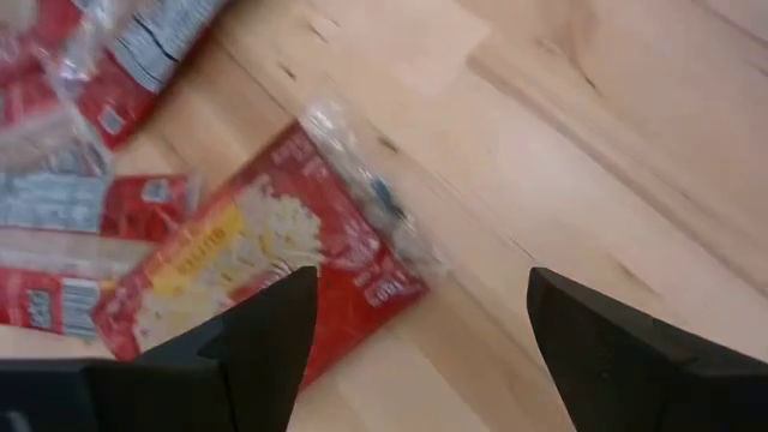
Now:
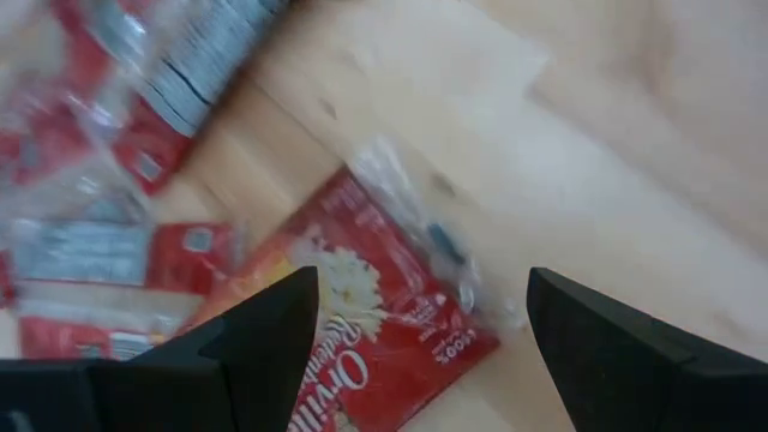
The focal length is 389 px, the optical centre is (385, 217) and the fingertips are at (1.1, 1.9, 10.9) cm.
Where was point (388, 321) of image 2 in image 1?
[326, 265]
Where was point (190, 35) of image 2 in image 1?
out of view
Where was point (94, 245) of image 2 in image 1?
[52, 194]
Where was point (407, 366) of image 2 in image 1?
[341, 307]
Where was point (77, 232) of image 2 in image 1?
[36, 181]
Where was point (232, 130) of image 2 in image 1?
[195, 87]
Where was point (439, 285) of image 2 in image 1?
[375, 233]
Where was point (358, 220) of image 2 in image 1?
[304, 170]
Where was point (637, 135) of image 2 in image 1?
[558, 100]
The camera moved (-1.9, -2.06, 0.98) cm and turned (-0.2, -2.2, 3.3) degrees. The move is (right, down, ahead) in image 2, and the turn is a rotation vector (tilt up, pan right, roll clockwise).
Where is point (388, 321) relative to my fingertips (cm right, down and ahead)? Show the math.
Same point in image 1: (326, 265)
Lens distortion: small
Corrected for the turn = (326, 265) rotated by (0.2, 2.2, -3.3) degrees = (344, 266)
Parallax in y = 266 − 321 = -55 px
Pixels from centre = 266 − 217 = 49 px
Depth = (focal length × move down − pixels from centre × move ahead) / parallax = (389 × (-2.06) − 49 × 0.98) / (-55) = (-801.34 − 48.02) / (-55) = -849.36 / (-55) = 15.4 cm
Right of the camera = (x − centre x) × depth / focal length = (388 − 385) × 15.4 / 389 = 0.1 cm
Down from the camera = (y − centre y) × depth / focal length = (321 − 217) × 15.4 / 389 = 4.1 cm
From the fingertips = (right, down, depth) − fingertips = (0.1, 4.1, 15.4) − (1.1, 1.9, 10.9) = (-1.0, 2.2, 4.5) cm
Between the fingers? no
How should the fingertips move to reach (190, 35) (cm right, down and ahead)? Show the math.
Same point in image 1: out of view, so can't triangulate
Depth by eye ≈ 22.8 cm
Right of the camera ≈ -11.6 cm
Down from the camera ≈ -10.8 cm
From the fingertips = (right, down, depth) − fingertips = (-11.6, -10.8, 22.8) − (1.1, 1.9, 10.9) = (-12.7, -12.7, 11.9) cm
Between the fingers? no
